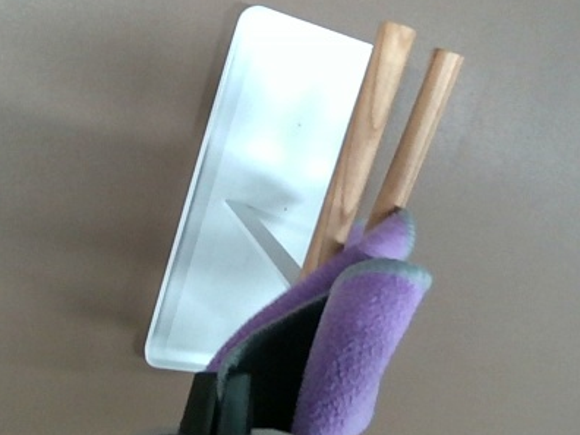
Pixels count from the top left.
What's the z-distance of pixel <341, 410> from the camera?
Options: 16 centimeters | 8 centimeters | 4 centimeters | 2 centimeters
16 centimeters
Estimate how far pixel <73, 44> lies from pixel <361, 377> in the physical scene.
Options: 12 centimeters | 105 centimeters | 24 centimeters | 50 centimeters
24 centimeters
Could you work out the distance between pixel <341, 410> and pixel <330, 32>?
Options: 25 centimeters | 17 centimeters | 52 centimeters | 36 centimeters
25 centimeters
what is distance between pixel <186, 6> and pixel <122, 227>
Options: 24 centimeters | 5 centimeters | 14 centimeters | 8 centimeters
14 centimeters
